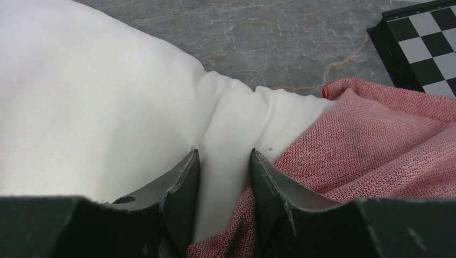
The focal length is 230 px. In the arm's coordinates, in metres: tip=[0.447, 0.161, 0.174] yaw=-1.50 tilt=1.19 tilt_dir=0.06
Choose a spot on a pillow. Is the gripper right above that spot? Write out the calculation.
Pillow: pixel (97, 97)
Where the gripper would land: (224, 156)
Error right in the image: about -0.089 m
Error up in the image: about 0.041 m
Image right, in the arm's axes = (cos(yaw), sin(yaw)) = (cos(-1.50), sin(-1.50)) = (0.071, -0.997)
Image up, in the arm's axes = (-sin(yaw), cos(yaw)) = (0.997, 0.071)
Move = error right * image right + error up * image up = -0.089 * (0.071, -0.997) + 0.041 * (0.997, 0.071) = (0.035, 0.092) m
New position = tip + move = (0.447, 0.161) + (0.035, 0.092) = (0.482, 0.253) m
Distance to move = sqrt(0.035^2 + 0.092^2) = 0.098 m
Lined up (within 0.02 m)? 0.098 >= 0.02, so no
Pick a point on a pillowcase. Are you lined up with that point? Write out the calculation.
Pillowcase: pixel (376, 140)
Where the gripper would land: (224, 156)
Error right in the image: about 0.102 m
Error up in the image: about 0.011 m
Image right, in the arm's axes = (cos(yaw), sin(yaw)) = (cos(-1.50), sin(-1.50)) = (0.071, -0.997)
Image up, in the arm's axes = (-sin(yaw), cos(yaw)) = (0.997, 0.071)
Move = error right * image right + error up * image up = 0.102 * (0.071, -0.997) + 0.011 * (0.997, 0.071) = (0.018, -0.101) m
New position = tip + move = (0.447, 0.161) + (0.018, -0.101) = (0.465, 0.060) m
Distance to move = sqrt(0.018^2 + (-0.101)^2) = 0.103 m
Lined up (within 0.02 m)? 0.103 >= 0.02, so no
